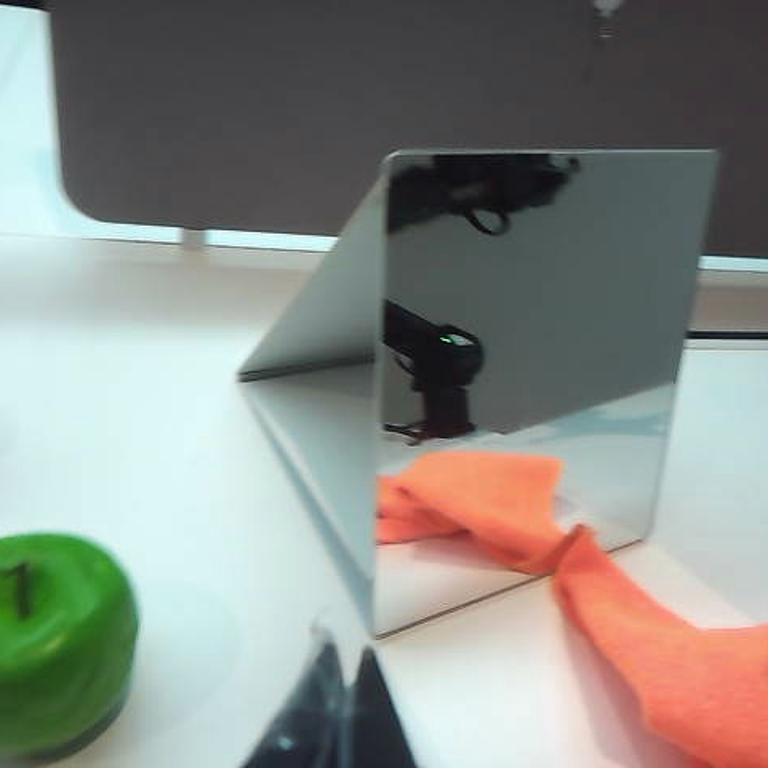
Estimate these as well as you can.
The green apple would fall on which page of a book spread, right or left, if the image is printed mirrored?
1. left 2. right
2
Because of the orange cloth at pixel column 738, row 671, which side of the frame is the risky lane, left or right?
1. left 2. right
2
